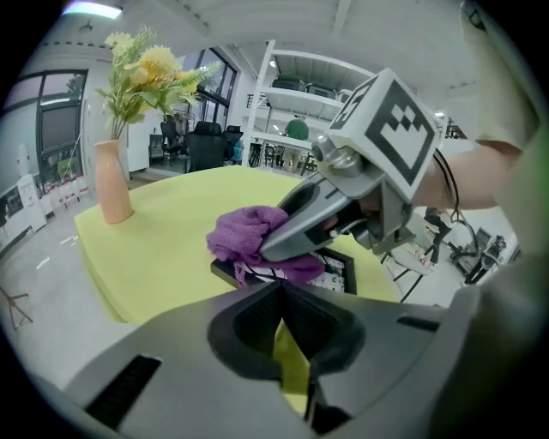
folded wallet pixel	Folded wallet not visible
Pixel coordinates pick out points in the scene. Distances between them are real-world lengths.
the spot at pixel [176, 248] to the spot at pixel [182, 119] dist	492.4 centimeters
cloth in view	Yes
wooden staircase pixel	Not found
